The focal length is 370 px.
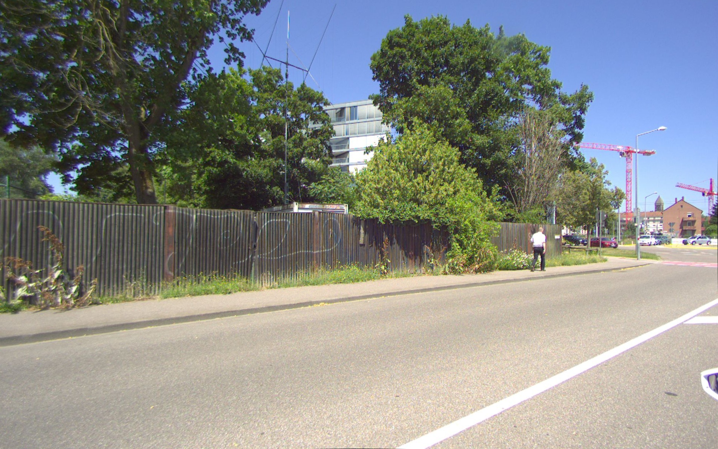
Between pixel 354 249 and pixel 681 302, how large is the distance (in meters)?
8.30

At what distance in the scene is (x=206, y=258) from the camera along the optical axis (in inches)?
364

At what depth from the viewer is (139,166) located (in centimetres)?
1467

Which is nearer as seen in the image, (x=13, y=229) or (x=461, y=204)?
(x=13, y=229)

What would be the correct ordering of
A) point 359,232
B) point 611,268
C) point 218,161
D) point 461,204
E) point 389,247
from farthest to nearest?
point 218,161 > point 611,268 > point 461,204 > point 389,247 > point 359,232

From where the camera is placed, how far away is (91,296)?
758 cm

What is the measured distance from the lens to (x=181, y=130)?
15272mm

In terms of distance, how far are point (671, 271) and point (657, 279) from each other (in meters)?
3.65

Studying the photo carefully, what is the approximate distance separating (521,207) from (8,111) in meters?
22.3

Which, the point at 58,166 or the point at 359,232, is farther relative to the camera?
the point at 58,166

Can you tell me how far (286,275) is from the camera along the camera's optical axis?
10392 mm

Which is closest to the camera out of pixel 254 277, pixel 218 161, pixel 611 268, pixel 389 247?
pixel 254 277

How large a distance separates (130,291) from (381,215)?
7339 millimetres

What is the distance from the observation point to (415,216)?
43.2ft

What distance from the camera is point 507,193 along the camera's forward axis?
22.8m

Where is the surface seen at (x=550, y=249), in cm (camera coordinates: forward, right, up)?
(1961, 1004, -111)

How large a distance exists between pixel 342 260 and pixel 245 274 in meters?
3.12

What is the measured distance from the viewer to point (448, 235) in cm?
1448

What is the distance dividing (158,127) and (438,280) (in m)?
12.9

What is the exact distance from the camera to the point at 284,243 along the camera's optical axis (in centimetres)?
1046

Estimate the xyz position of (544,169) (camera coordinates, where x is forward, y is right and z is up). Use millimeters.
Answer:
(19834, 9835, 2970)

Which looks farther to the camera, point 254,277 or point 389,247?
point 389,247

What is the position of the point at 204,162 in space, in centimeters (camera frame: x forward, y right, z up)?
(2970, -1269, 501)
